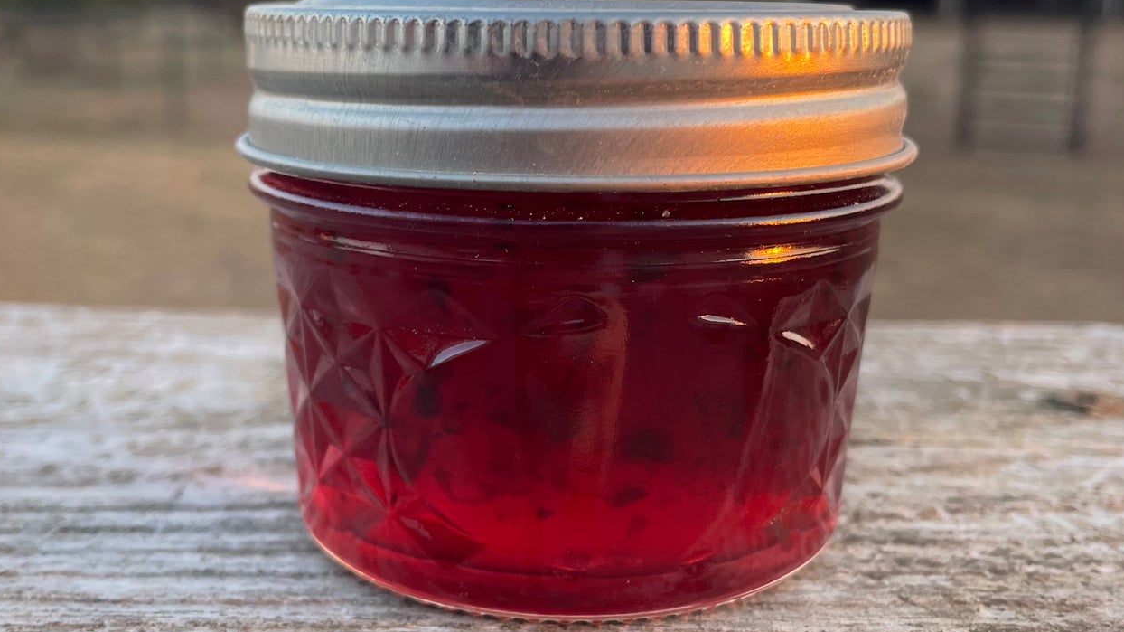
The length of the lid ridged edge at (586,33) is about 2.7 inches.
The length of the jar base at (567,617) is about 2.3 inches.
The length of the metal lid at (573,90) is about 2.7 inches.
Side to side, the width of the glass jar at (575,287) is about 2.6 inches.
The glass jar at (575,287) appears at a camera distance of 6.6 inches.
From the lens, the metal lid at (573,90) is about 6.5 inches away.
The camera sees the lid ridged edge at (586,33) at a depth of 6.4 inches.
